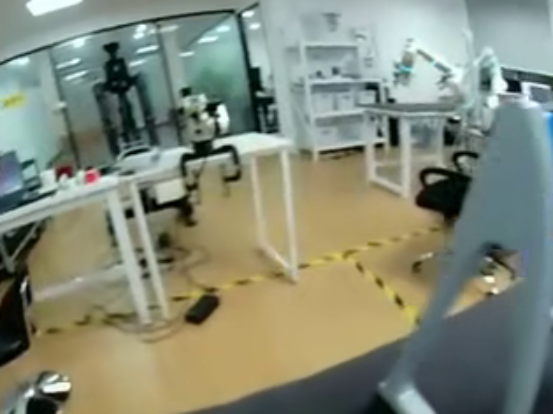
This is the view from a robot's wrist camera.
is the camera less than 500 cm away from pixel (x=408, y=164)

Yes.

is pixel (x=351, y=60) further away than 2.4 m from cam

Yes.

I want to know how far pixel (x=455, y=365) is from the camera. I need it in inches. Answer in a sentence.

From the viewpoint of this photo, pixel (x=455, y=365) is 13.8 in away.

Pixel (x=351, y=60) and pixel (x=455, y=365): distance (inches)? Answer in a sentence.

Measured in 3D, the distance from pixel (x=351, y=60) to pixel (x=455, y=365) is 193.4 in.

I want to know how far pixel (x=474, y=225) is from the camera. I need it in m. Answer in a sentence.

In camera coordinates, pixel (x=474, y=225) has a depth of 0.207 m.

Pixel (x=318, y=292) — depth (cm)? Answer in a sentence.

Pixel (x=318, y=292) is at a depth of 188.6 cm.

